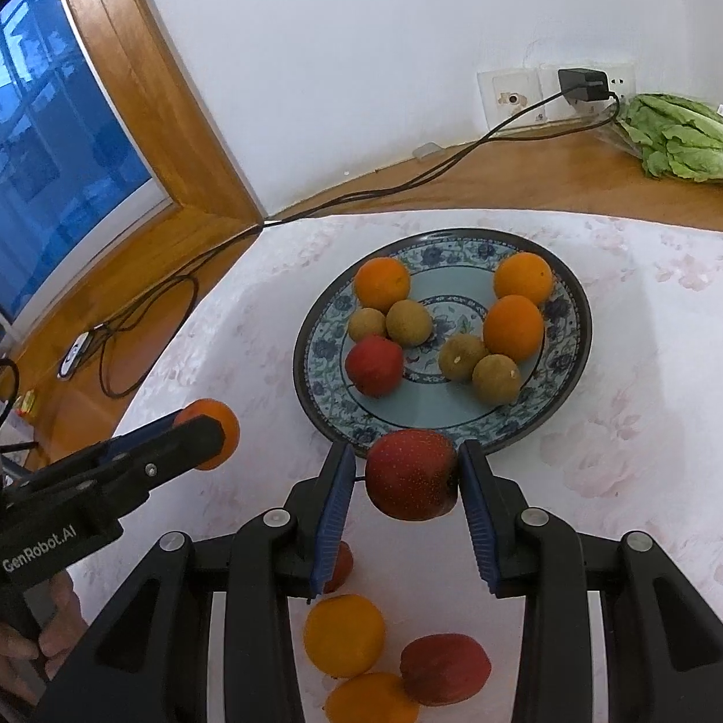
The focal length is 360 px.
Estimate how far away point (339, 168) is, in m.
0.420
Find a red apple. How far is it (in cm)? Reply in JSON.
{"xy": [412, 480], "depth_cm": 10.3}
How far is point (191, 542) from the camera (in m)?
0.067
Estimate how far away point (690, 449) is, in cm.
13.1
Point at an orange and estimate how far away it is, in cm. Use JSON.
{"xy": [344, 629], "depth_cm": 10.8}
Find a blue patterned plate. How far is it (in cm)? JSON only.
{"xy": [454, 263], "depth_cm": 24.7}
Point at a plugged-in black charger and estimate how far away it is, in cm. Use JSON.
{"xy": [582, 85], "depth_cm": 30.0}
